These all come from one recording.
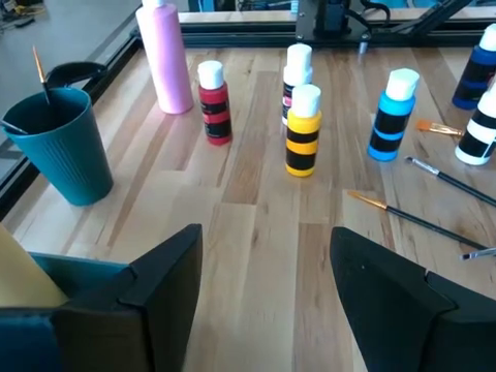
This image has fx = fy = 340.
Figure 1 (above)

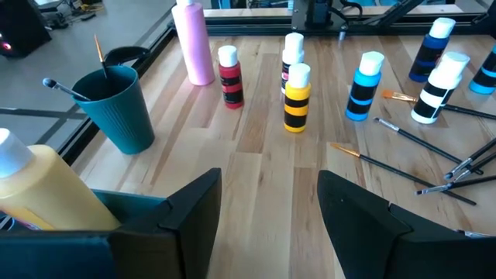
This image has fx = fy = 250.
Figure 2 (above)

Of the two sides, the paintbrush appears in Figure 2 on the right.
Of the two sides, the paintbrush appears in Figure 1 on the right.
